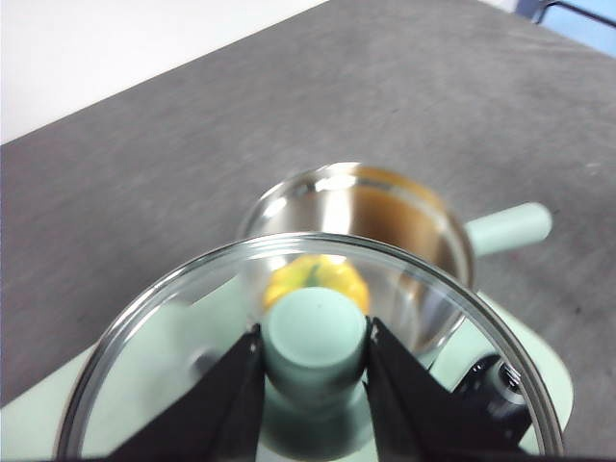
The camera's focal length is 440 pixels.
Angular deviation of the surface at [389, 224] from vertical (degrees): 64°
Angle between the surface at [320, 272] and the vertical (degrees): 63°
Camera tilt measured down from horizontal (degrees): 52°
